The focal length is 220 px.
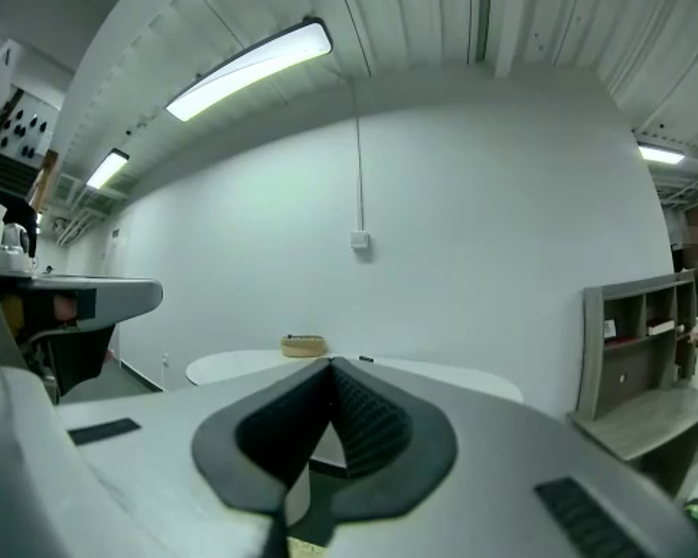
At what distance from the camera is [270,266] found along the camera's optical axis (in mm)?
1267

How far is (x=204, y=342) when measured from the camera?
1377 millimetres

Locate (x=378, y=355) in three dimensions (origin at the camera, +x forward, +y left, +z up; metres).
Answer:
(1.059, -0.145, -0.374)

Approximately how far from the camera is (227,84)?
2.712ft

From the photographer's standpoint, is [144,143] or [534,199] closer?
[534,199]

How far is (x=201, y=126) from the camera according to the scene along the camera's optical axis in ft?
4.759

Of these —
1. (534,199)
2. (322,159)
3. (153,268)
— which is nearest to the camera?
(534,199)

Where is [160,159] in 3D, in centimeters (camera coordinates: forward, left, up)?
(175.0, 216.4, 130.7)

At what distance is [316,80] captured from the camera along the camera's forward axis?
120.1 cm

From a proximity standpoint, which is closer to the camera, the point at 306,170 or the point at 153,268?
the point at 306,170

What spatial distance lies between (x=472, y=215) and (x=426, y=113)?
2.340 ft

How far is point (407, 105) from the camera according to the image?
111.1 centimetres

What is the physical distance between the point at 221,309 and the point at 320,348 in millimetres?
788

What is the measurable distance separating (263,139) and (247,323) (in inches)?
53.99

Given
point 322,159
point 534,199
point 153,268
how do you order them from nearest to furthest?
point 534,199, point 322,159, point 153,268

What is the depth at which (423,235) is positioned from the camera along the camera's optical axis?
104.3 centimetres

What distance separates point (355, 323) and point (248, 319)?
2.206 feet

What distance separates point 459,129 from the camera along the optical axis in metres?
1.017

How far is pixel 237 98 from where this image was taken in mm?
1253

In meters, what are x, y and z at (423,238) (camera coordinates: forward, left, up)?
(1.042, -0.369, 0.193)

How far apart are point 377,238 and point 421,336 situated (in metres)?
0.526

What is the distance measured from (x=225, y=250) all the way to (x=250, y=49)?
124.1cm

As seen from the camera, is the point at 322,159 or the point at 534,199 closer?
the point at 534,199
